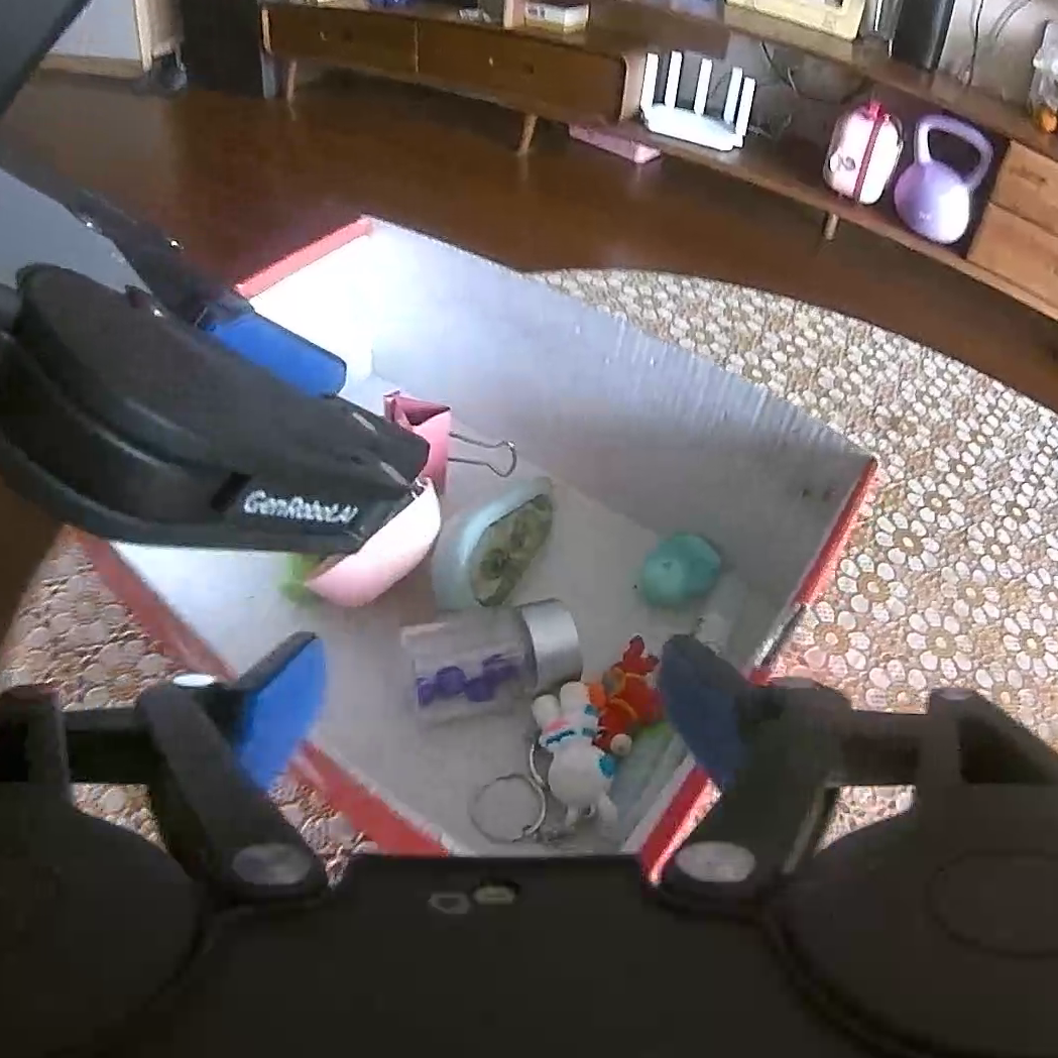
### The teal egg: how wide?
4.0 cm.

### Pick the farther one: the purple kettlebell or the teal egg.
The purple kettlebell.

